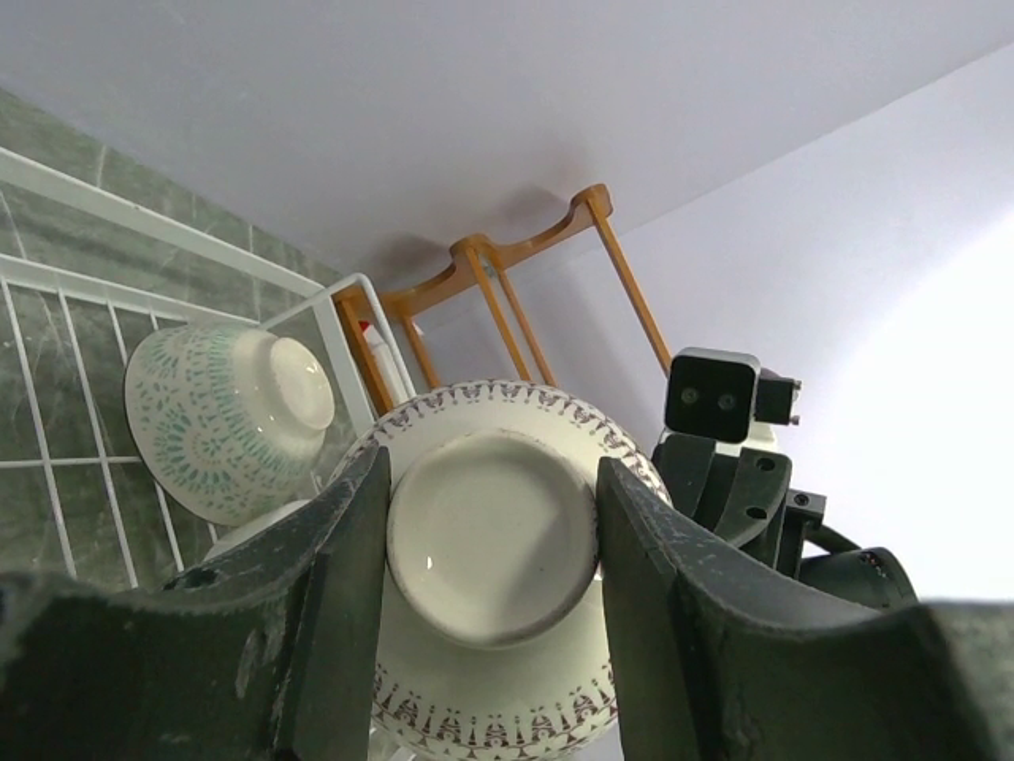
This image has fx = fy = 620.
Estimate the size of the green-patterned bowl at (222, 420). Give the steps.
Real size ≈ 10.6 cm
Opposite edges: (190, 322), (277, 507)
Apparent size = √((277 - 190)² + (507 - 322)²) = 204 px
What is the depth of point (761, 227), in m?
0.79
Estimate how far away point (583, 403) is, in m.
0.17
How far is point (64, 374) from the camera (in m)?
0.32
